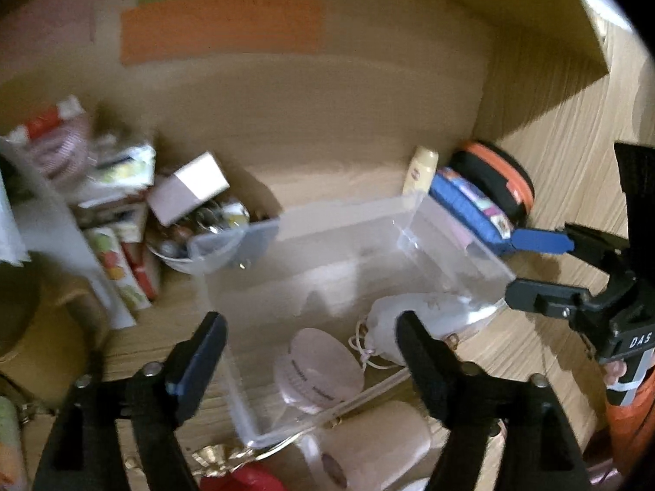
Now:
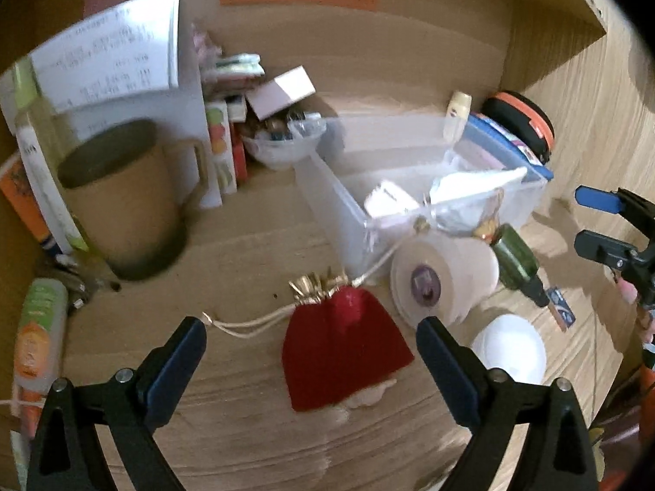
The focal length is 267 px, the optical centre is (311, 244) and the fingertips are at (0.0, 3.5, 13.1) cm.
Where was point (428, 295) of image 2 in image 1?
[337, 479]
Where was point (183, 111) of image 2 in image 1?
[63, 242]
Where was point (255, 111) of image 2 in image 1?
[159, 217]
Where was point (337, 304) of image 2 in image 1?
[240, 480]
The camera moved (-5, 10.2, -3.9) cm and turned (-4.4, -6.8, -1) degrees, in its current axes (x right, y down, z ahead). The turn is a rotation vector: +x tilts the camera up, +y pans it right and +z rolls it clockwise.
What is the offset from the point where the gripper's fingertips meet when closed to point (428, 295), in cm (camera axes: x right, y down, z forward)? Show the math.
Same point in image 1: (337, 479)
Lens distortion: too large to triangulate
Estimated depth: about 16.3 cm
Right of the camera: about 7.8 cm
Down from the camera: about 3.3 cm
From the fingertips = (right, down, depth) - fingertips = (7.8, 3.3, 16.3) - (0.0, 3.5, 13.1) = (7.8, -0.2, 3.2) cm
Would closing now pinch that exact spot? no
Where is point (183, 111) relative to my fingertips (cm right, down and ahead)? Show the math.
Same point in image 1: (63, 242)
Lens distortion: too large to triangulate
Estimated depth: about 18.8 cm
Right of the camera: about -11.0 cm
Down from the camera: about -11.4 cm
From the fingertips = (right, down, depth) - fingertips = (-11.0, -11.4, 18.8) - (0.0, 3.5, 13.1) = (-11.0, -14.9, 5.7) cm
Would closing now pinch that exact spot? no
